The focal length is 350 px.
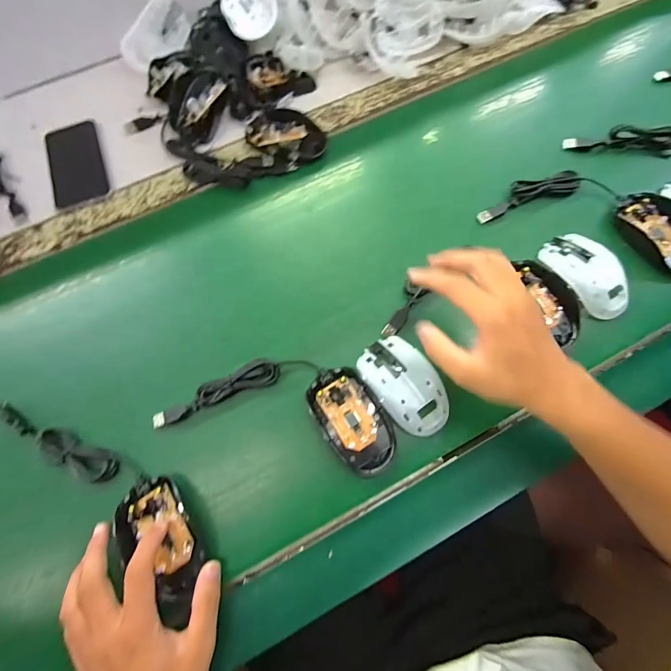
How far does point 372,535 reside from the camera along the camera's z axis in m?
0.319

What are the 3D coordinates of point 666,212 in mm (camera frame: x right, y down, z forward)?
(374, -139, 397)

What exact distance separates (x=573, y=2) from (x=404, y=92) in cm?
30.9

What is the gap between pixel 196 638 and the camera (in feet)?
0.878

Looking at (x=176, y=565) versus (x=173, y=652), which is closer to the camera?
(x=173, y=652)

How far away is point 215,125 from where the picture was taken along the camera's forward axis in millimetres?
457

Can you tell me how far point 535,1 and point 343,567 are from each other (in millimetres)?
759

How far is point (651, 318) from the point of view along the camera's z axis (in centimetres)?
37.8

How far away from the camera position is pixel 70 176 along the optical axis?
0.450 metres

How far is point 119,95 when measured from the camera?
1.911 feet

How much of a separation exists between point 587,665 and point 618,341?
366mm

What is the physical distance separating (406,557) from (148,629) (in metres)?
0.210

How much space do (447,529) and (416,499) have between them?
1.37 inches

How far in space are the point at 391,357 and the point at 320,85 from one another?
1.349ft

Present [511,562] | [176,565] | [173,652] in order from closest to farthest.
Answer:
[173,652] → [176,565] → [511,562]

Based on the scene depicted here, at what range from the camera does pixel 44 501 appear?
0.431m

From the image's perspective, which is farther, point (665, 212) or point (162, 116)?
point (162, 116)

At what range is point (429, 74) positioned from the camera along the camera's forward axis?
1.605ft

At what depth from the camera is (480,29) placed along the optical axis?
49.3cm

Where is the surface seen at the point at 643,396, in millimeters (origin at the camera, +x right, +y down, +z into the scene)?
(311, 62, 355)

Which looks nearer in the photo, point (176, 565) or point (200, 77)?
point (176, 565)

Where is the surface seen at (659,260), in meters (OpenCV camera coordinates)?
(0.357, -0.082, 0.388)

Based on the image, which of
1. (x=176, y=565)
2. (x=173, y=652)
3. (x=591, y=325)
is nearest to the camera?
(x=173, y=652)
